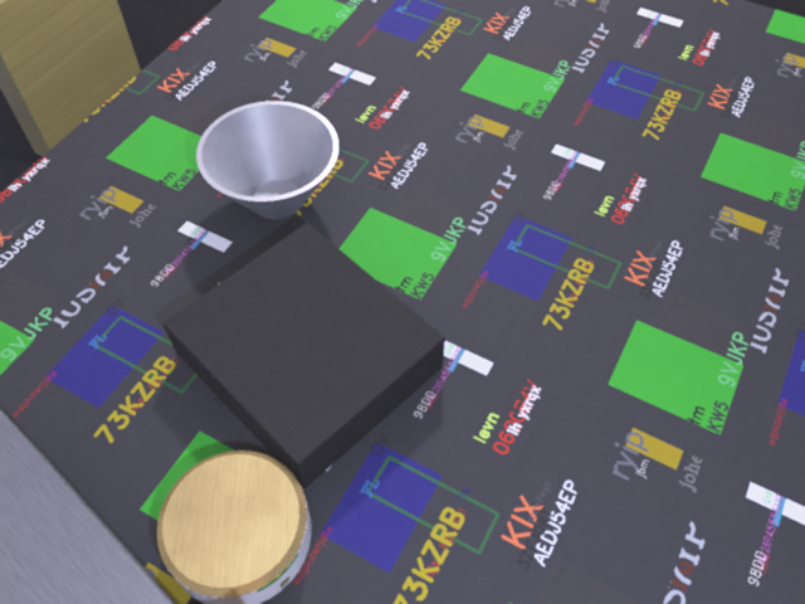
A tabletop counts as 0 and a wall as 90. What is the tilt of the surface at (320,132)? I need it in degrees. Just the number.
61

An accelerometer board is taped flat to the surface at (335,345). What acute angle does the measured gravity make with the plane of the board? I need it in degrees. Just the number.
90

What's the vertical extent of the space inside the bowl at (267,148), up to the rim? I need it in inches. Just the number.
2.1

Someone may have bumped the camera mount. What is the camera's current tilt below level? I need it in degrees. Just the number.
55

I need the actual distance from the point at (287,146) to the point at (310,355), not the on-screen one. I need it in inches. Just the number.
8.1

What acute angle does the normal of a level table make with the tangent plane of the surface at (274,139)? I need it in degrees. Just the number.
30

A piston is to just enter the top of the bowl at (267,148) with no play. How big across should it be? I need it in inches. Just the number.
3.9

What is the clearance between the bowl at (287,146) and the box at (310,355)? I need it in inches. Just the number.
0.8

